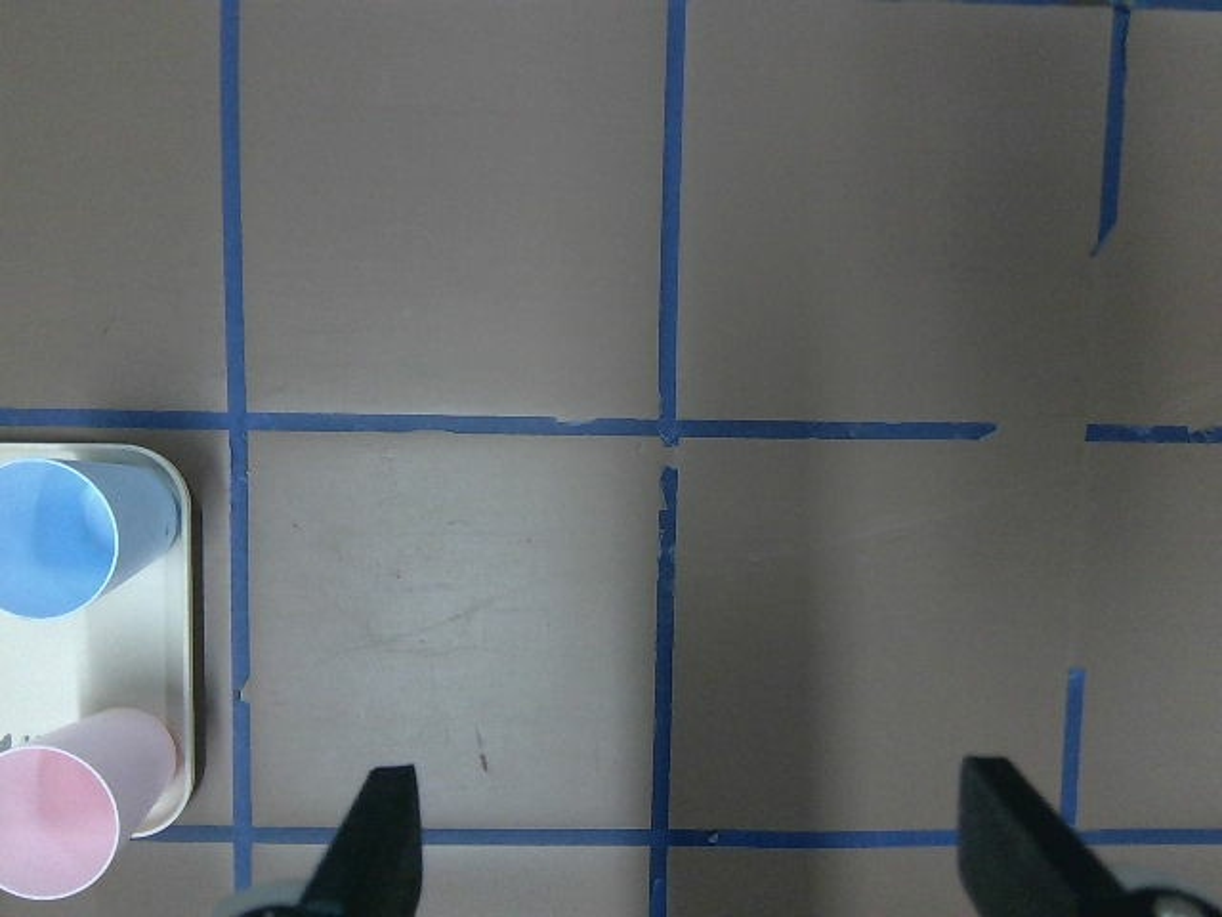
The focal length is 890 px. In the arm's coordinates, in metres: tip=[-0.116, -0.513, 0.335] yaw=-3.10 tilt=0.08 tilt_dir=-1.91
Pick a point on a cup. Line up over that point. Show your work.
Cup: at (83, 524)
Where the gripper would land: (625, 540)
Gap right in the image: about -0.296 m
Gap up in the image: about 0.017 m
Image right, in the arm's axes = (cos(yaw), sin(yaw)) = (cos(-3.10), sin(-3.10)) = (-0.999, -0.042)
Image up, in the arm's axes = (-sin(yaw), cos(yaw)) = (0.042, -0.999)
Move = gap right * image right + gap up * image up = -0.296 * (-0.999, -0.042) + 0.017 * (0.042, -0.999) = (0.296, -0.005) m
Goal = tip + move = (-0.116, -0.513) + (0.296, -0.005) = (0.180, -0.518) m
Length of the move = sqrt(0.296^2 + (-0.005)^2) = 0.296 m
Lined up to begin with (within 0.02 m)? 0.296 >= 0.02, so no
